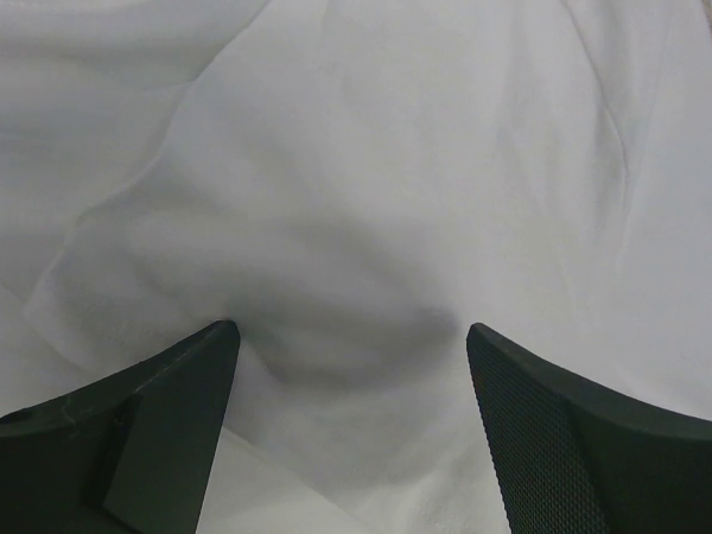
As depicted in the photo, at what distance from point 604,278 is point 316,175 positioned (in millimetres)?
122

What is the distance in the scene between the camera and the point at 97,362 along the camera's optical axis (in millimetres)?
144

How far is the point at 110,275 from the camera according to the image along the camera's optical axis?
139 mm

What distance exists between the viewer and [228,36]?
0.436 feet

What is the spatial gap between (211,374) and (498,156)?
11.7cm

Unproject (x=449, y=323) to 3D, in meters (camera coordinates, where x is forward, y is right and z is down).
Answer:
(0.172, 0.034, 0.021)

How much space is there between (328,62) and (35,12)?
7.8 cm

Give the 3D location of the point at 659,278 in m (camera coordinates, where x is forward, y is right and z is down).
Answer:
(0.191, 0.125, 0.005)

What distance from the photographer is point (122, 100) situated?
13.0cm

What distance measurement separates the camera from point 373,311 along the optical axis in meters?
0.16

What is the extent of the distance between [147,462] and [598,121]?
0.575 feet

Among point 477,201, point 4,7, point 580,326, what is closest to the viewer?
point 4,7

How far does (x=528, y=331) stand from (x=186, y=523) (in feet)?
0.44

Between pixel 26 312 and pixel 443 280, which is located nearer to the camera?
pixel 26 312

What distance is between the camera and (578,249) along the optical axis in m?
0.18

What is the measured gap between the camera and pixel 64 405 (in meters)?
0.08

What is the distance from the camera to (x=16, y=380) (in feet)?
0.46

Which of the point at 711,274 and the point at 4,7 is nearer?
the point at 4,7

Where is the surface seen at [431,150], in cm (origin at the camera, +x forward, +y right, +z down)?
(15.5, 2.5, -3.9)

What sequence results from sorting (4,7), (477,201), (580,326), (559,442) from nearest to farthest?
(559,442) → (4,7) → (477,201) → (580,326)

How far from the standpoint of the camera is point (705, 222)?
190 millimetres

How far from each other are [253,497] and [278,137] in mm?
128
